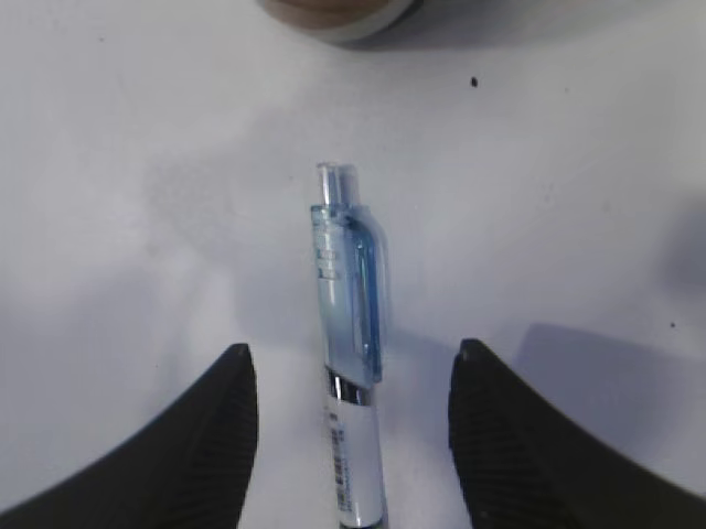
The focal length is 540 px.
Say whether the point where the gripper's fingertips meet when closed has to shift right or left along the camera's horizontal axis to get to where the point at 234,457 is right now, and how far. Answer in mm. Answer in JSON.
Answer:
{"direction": "left", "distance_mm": 21}

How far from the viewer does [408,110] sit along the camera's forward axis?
0.480ft

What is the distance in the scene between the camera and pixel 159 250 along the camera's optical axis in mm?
158

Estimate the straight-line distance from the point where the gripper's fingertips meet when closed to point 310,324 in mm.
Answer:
32

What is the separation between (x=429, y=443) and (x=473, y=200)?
6.7cm

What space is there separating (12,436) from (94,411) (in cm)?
2.9

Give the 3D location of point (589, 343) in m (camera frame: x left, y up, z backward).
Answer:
(-0.061, -0.026, -0.141)

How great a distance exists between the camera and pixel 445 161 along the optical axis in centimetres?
14.5

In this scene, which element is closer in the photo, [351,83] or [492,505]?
[492,505]

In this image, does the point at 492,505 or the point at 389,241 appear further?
the point at 389,241

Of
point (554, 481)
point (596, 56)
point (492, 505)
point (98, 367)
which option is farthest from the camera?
point (98, 367)

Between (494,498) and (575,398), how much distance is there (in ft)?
0.201

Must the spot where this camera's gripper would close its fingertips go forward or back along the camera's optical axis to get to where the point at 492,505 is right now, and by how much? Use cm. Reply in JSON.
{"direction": "back", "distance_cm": 2.9}

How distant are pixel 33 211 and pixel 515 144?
0.462 feet

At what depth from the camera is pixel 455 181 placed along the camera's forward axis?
145mm

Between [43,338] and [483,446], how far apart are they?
135 mm

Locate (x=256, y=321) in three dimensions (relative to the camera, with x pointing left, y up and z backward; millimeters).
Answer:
(28, -22, -154)

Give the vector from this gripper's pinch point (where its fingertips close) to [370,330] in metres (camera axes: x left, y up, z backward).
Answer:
(-0.005, 0.003, -0.021)

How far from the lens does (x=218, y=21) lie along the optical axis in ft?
0.503

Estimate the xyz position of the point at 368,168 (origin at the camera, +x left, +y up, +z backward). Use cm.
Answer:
(-0.4, 2.1, -14.8)

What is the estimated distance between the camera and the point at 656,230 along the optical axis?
138 millimetres

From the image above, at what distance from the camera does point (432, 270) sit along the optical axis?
0.479 feet

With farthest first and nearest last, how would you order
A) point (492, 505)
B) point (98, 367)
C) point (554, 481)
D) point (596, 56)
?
point (98, 367), point (596, 56), point (492, 505), point (554, 481)

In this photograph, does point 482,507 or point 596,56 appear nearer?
point 482,507

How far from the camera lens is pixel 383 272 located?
0.148 metres

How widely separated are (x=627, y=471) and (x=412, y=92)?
10.5 centimetres

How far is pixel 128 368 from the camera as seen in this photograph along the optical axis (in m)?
0.160
